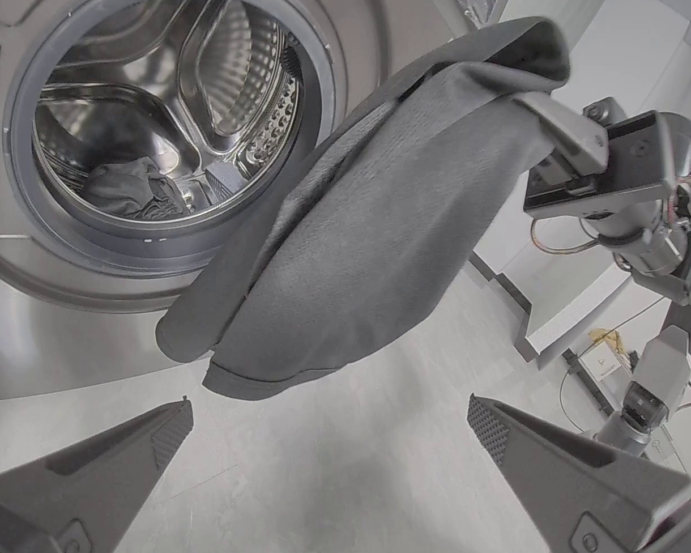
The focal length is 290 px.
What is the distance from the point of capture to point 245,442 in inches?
20.37

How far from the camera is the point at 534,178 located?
0.631 ft

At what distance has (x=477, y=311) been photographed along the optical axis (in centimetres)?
176.9

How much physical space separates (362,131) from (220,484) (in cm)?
58.2

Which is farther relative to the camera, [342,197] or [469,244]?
[469,244]

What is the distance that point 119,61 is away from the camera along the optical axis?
11.45 inches

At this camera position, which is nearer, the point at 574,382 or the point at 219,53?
the point at 219,53

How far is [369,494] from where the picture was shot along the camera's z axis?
22.79 inches

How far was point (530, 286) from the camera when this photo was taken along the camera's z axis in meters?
2.361

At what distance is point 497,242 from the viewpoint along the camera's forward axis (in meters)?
2.299

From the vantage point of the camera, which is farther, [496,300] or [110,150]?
[496,300]

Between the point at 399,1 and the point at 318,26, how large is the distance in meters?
0.090

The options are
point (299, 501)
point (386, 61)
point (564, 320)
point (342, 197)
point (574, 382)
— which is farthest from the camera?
point (574, 382)

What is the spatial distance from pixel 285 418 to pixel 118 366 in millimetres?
357

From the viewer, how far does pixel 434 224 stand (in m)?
0.125

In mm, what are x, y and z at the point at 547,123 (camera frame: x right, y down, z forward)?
(106, -76, 123)

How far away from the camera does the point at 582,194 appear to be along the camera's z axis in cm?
14.9

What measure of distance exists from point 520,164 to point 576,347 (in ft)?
8.914

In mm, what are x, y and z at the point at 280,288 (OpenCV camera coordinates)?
(-26, 5, 116)

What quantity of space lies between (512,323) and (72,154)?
97.00 inches

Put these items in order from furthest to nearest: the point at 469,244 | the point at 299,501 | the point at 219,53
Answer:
the point at 299,501
the point at 219,53
the point at 469,244

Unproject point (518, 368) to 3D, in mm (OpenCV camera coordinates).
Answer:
(1003, 538, 1549)
